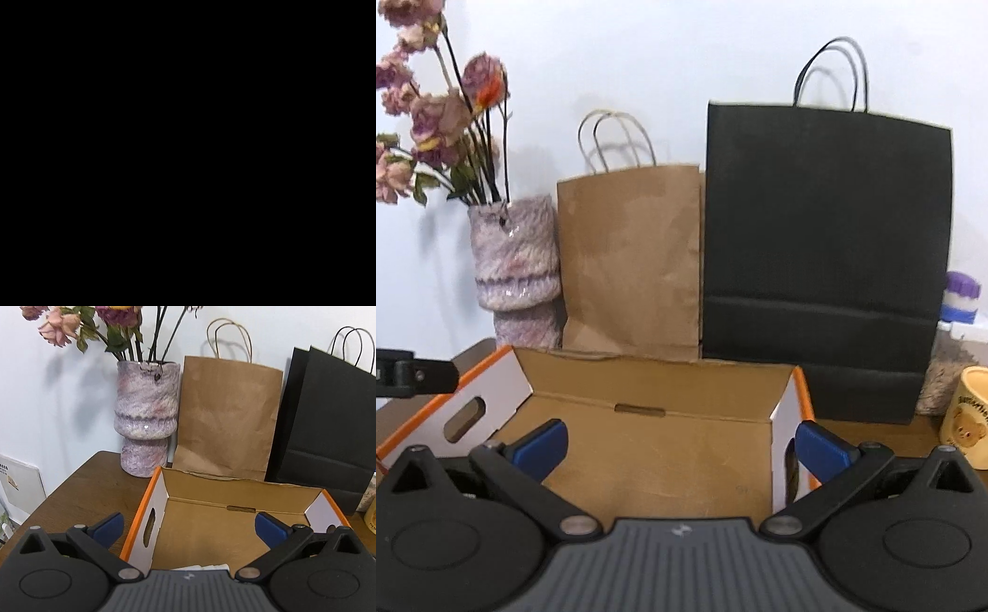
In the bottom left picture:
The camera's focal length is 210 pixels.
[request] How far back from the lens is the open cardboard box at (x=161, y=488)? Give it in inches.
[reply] 13.5
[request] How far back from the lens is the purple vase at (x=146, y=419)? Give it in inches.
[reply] 14.5
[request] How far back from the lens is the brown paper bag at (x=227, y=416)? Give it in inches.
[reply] 15.8
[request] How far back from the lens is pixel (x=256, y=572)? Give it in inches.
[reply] 2.3
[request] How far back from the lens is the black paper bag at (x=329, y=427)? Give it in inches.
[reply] 12.8
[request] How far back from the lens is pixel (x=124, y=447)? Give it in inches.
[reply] 17.0
